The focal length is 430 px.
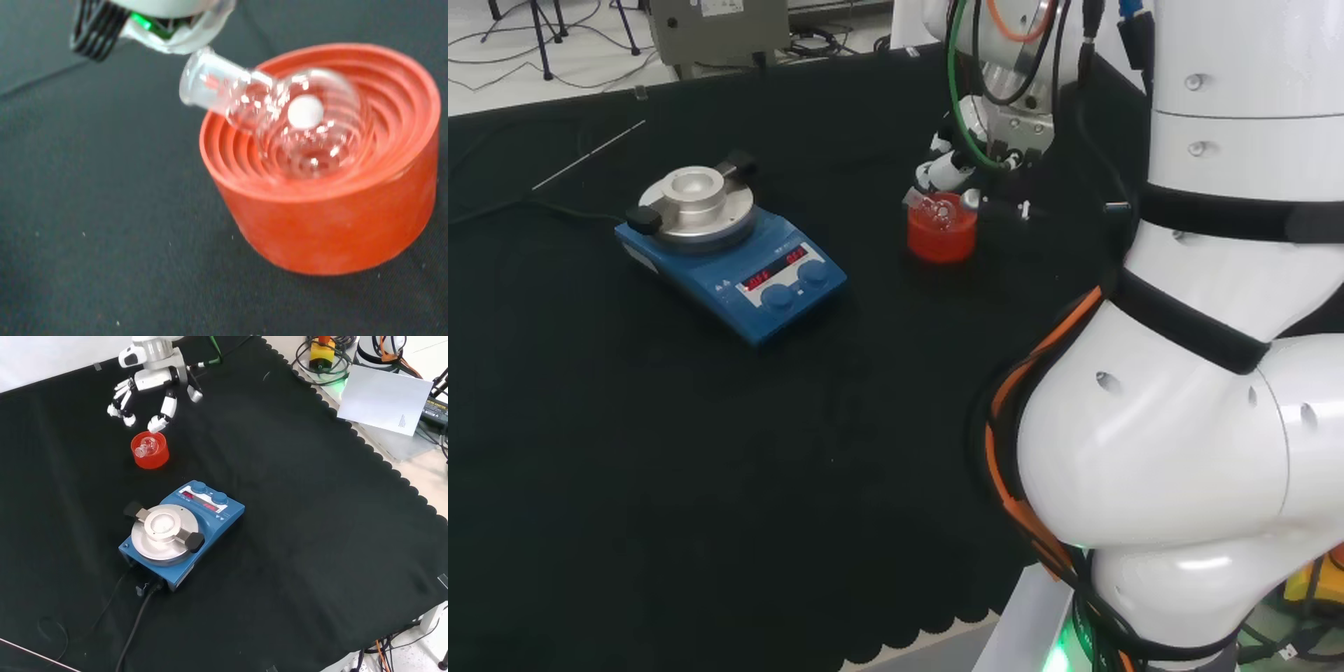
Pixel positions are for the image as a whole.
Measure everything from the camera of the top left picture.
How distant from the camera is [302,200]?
0.144 meters

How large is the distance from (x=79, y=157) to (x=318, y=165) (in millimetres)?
181

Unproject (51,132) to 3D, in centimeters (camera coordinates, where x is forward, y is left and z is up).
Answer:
(32.1, 13.0, 2.7)

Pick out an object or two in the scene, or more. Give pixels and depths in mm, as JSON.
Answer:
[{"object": "flask", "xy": [293, 115], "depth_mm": 167}, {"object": "stand", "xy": [329, 223], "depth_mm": 151}]

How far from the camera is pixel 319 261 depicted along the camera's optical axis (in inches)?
6.67

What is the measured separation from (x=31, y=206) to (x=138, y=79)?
0.128m

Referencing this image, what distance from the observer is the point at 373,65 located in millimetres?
186

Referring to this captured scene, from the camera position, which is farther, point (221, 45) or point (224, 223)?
point (221, 45)

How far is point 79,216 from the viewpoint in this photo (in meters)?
0.248

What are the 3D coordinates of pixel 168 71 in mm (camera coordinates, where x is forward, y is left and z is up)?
(332, 45, 75)

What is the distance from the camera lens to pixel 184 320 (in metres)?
0.182

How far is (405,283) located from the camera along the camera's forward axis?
0.165 metres

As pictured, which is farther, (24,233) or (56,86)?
(56,86)

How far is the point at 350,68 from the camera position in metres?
0.193

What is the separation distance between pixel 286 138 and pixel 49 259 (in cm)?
14.7

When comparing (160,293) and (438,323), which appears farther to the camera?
(160,293)

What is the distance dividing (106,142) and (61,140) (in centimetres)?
4.1

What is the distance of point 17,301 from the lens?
0.711ft
